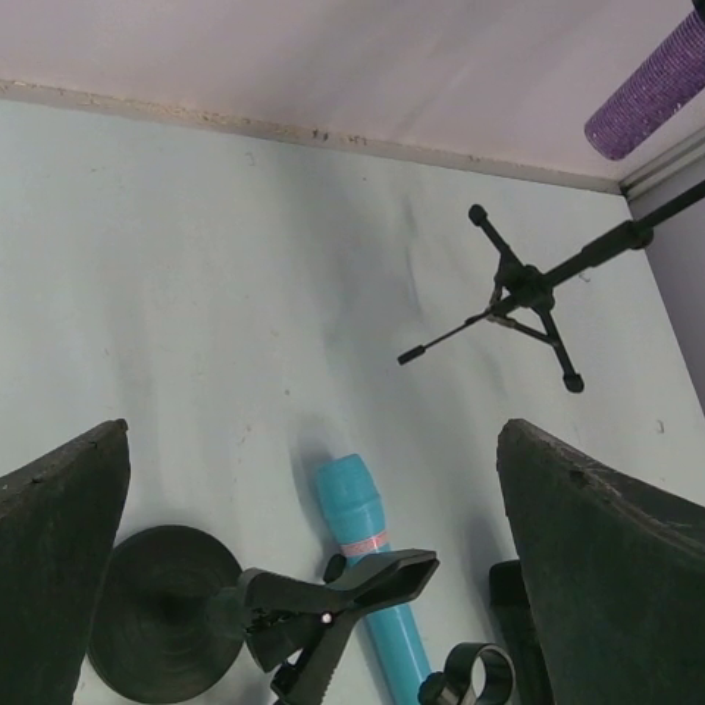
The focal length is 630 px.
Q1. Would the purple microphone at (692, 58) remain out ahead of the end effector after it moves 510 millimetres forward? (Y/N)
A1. N.

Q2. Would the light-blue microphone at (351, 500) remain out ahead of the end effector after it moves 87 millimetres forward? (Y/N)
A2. Y.

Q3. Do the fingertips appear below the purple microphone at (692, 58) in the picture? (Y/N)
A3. Y.

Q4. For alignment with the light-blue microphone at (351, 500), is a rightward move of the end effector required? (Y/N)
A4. Y.

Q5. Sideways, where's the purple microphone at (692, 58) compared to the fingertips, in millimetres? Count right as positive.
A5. 220

